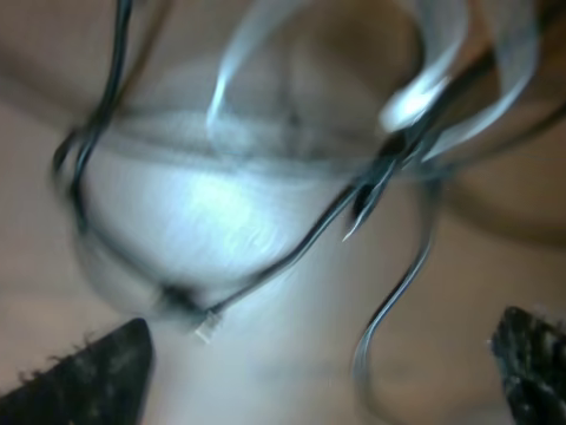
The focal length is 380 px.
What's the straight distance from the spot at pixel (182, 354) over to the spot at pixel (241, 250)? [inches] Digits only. 3.8
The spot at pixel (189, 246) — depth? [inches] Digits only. 8.5
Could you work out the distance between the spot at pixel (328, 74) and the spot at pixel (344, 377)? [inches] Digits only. 7.5
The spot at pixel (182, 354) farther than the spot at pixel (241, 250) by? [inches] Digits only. 1.7
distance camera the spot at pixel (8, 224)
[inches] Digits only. 8.8
